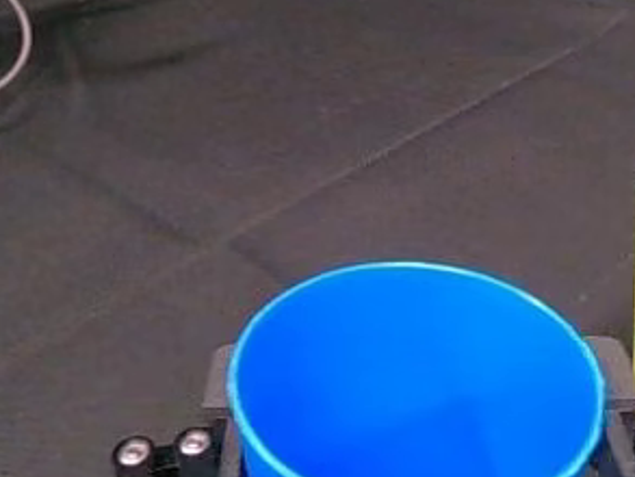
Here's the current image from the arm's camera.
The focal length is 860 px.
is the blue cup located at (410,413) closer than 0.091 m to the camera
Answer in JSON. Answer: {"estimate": false}
